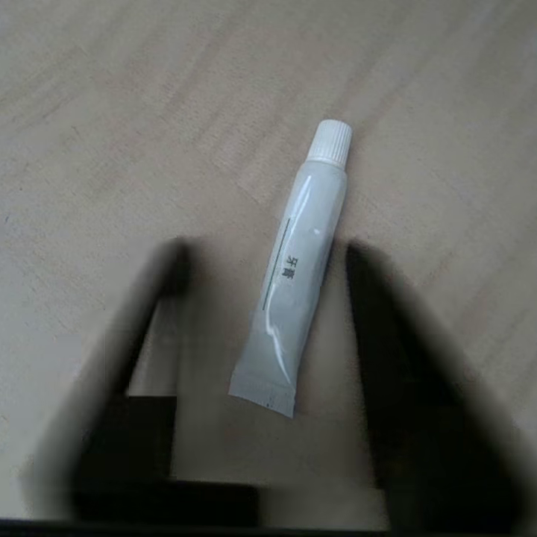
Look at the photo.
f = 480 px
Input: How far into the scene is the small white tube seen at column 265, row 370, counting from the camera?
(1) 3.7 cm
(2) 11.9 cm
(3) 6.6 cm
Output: 2
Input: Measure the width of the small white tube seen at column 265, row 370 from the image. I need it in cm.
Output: 1.3 cm
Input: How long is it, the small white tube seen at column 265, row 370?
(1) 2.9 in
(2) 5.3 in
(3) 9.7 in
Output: 1
